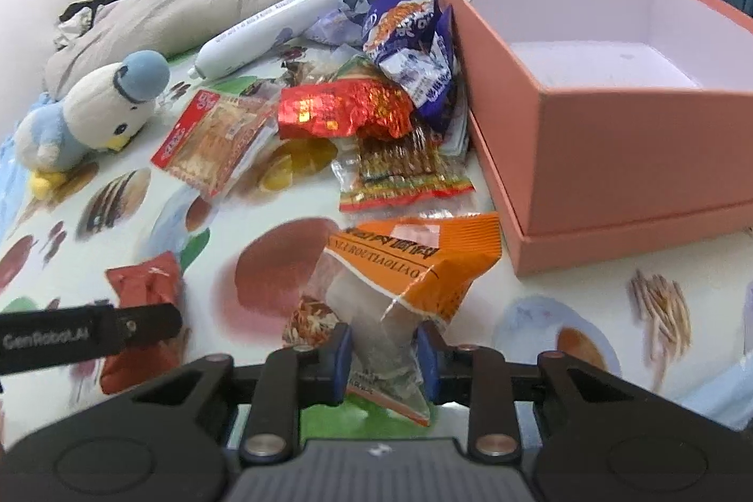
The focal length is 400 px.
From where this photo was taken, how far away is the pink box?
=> 14.0 cm
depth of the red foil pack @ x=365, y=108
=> 28.6 cm
